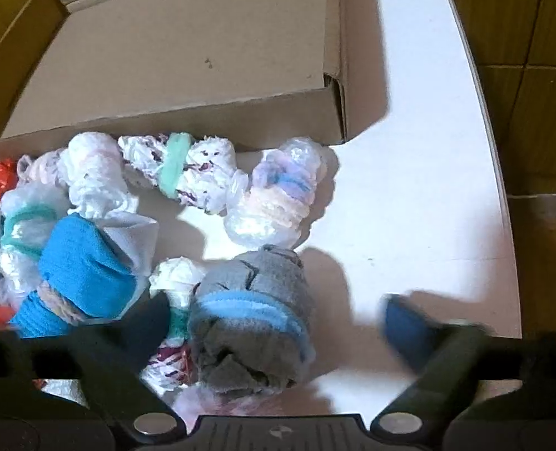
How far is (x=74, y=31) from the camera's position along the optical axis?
0.349 meters

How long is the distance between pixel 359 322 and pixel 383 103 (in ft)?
0.403

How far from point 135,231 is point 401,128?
14.3cm

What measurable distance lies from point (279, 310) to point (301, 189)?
0.220 feet

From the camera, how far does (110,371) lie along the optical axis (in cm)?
7.4

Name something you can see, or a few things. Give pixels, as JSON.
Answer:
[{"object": "blue band", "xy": [251, 304]}]

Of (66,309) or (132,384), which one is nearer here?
(132,384)

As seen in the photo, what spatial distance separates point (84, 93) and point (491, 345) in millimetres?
320

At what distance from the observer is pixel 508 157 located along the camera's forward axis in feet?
2.016

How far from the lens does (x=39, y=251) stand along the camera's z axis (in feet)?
0.636

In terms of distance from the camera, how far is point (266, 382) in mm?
134

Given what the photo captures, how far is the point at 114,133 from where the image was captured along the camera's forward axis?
8.27 inches

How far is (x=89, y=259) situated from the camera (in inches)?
6.42

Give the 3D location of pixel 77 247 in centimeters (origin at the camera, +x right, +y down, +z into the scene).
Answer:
(-8.5, 1.0, 16.4)

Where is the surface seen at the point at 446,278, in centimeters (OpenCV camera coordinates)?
(7.3, 2.3, 17.2)

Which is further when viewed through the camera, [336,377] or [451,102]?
[451,102]

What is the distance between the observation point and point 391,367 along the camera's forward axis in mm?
162

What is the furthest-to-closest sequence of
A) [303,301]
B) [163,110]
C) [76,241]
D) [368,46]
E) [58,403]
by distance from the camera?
[368,46] → [163,110] → [76,241] → [303,301] → [58,403]
